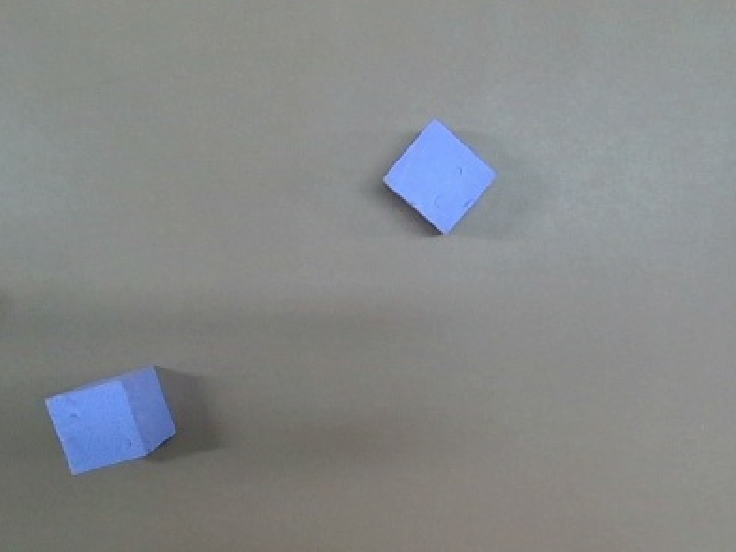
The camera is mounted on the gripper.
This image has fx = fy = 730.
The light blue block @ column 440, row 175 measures 6 centimetres across.
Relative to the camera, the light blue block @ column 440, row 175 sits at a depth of 53 centimetres.
